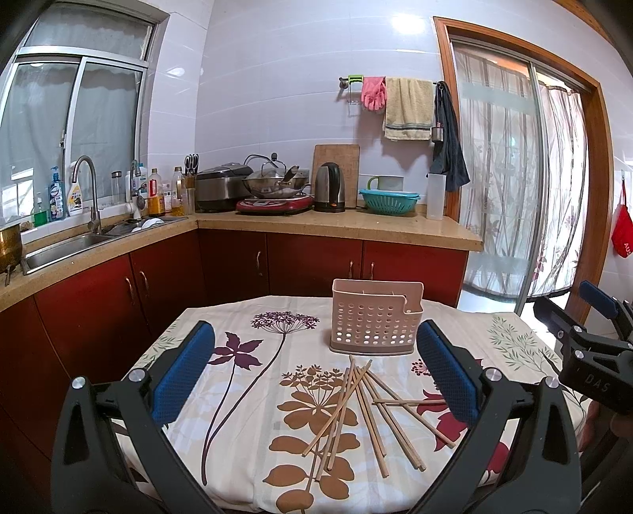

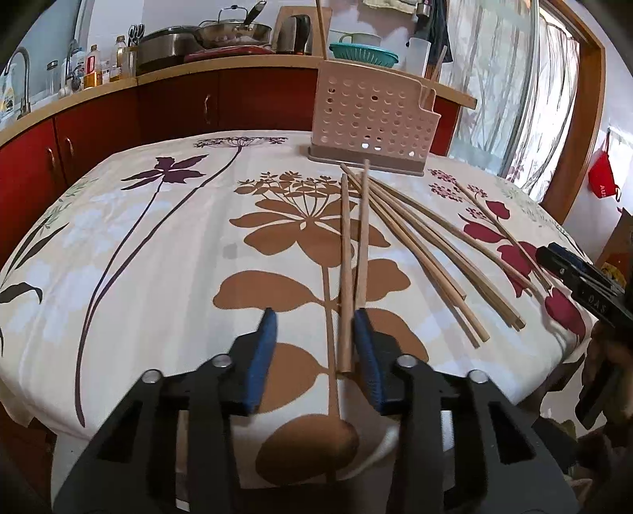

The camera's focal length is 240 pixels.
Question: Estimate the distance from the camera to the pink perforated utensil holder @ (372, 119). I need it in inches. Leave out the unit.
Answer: 11.1

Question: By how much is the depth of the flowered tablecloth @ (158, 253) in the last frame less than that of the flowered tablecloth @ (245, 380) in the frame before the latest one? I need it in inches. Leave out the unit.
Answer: 9.4

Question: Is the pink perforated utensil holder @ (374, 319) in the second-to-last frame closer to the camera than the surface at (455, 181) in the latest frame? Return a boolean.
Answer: False

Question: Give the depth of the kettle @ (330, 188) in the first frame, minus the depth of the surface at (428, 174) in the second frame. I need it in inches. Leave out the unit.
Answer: 27.3

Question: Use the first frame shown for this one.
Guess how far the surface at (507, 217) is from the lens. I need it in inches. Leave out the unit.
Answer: 47.6

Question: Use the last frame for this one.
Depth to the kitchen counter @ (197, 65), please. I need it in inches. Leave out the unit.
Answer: 19.9

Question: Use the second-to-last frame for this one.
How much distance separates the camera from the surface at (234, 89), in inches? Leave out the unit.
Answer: 51.7

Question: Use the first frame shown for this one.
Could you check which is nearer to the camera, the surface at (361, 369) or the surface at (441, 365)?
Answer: surface at (441, 365)

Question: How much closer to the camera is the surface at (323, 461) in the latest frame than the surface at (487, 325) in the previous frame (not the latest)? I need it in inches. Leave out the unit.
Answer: 17.6

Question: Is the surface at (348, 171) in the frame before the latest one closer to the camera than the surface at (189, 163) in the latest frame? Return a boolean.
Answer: False

